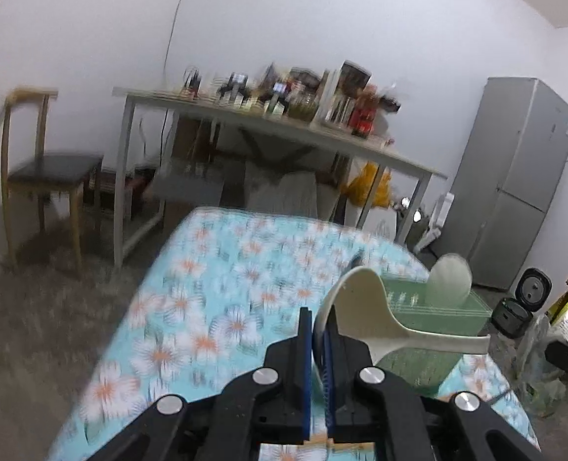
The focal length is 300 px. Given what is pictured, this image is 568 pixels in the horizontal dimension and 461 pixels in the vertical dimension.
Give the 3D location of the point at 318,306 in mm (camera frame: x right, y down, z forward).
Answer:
(52, 117, 455)

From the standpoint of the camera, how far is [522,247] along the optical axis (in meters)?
1.794

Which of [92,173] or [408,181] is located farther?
[408,181]

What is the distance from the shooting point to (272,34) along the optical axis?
188.8 centimetres

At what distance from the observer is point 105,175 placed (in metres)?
1.529

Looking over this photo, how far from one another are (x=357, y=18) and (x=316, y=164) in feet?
3.929

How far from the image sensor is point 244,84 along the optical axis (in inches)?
52.51

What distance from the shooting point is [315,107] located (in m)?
1.218

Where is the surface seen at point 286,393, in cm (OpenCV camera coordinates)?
(0.0, 4.4, 7.4)

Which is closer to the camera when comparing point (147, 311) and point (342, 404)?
point (342, 404)

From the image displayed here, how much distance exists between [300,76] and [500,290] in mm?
2216

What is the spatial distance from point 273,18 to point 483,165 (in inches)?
74.46

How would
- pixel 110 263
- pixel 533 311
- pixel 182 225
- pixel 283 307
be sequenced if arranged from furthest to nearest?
pixel 533 311, pixel 110 263, pixel 182 225, pixel 283 307

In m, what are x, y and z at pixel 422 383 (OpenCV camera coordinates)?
(0.166, 0.186, 0.309)

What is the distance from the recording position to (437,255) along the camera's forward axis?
7.203 feet

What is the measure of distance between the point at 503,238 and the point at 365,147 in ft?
5.168

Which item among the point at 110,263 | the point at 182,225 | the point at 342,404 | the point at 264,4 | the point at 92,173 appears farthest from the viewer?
the point at 264,4

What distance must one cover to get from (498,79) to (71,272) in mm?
2940

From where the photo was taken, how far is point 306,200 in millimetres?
1564

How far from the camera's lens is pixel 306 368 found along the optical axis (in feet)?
0.276

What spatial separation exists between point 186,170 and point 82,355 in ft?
2.816

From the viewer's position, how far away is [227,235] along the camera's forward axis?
60.1 cm

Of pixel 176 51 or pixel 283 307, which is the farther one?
pixel 176 51
